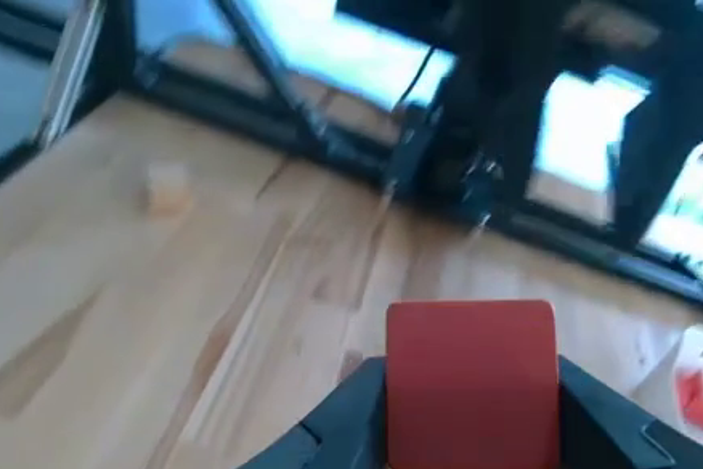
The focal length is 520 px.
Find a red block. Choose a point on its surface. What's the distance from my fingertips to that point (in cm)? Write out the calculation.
Where the fingertips would meet: pixel (461, 379), depth ≈ 10.9 cm
Red block: pixel (471, 347), depth ≈ 9.2 cm
Ahead = object depth - fingertip depth = 9.2 - 10.9 = -1.7 cm
Right of the fingertips ≈ 0.0 cm
Down from the fingertips ≈ -0.9 cm
Straight-line distance = √(ahead² + right² + down²) = √((-1.7)² + 0.0² + (-0.9)²) = 1.9 cm
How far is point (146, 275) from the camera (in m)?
0.418
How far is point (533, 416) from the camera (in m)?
0.090
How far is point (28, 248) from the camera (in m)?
0.399
